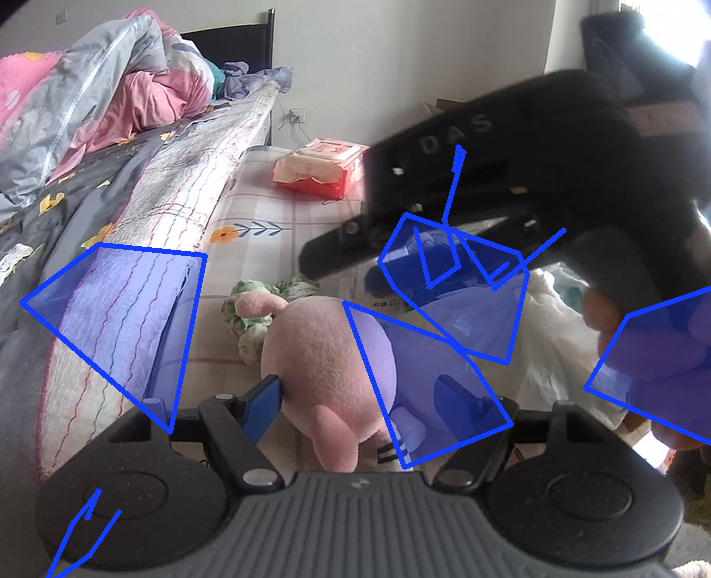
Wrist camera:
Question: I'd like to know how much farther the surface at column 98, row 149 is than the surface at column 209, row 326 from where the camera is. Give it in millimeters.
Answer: 419

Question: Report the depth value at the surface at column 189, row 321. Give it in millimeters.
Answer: 265

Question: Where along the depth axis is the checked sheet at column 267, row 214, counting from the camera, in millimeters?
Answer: 418

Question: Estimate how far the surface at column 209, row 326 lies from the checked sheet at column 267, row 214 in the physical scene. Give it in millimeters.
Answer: 208

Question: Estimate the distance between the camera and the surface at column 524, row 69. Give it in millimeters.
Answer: 1298

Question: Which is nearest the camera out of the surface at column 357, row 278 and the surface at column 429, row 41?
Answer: surface at column 357, row 278

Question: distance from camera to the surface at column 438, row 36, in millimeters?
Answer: 1470

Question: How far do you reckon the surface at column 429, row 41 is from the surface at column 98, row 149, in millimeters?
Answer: 1825

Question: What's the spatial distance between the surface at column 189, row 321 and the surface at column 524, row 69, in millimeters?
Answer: 1955

